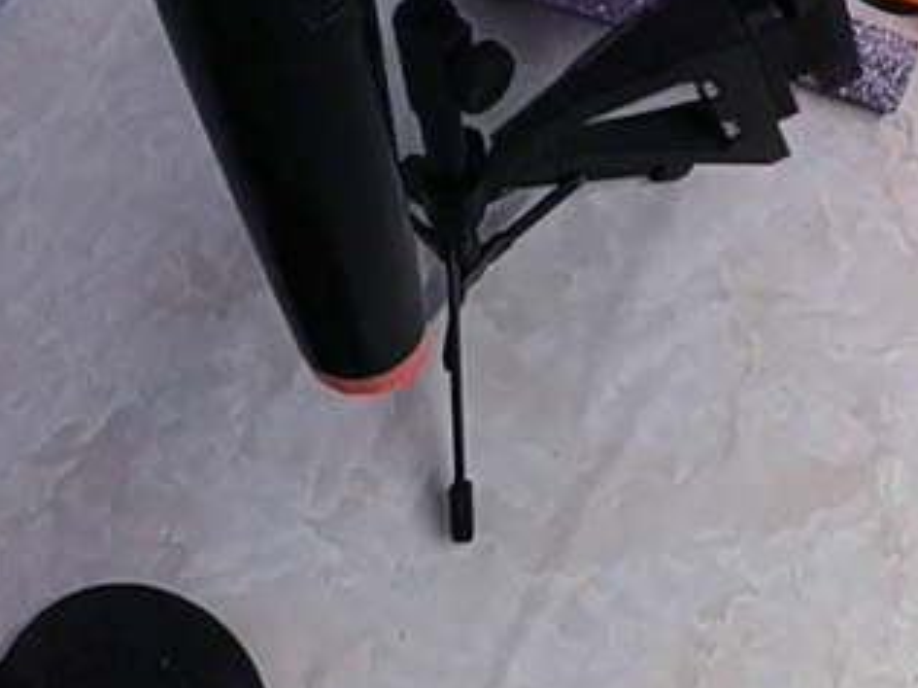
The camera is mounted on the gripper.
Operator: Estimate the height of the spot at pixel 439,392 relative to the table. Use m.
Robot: Roughly 0.000 metres.
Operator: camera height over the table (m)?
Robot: Roughly 0.372 metres.
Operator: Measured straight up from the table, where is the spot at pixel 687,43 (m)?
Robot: Roughly 0.187 metres.
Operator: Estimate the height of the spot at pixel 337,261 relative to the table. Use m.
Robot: Roughly 0.198 metres.
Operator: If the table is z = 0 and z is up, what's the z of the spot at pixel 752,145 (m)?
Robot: Roughly 0.155 metres.
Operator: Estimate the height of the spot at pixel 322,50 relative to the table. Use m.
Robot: Roughly 0.247 metres.
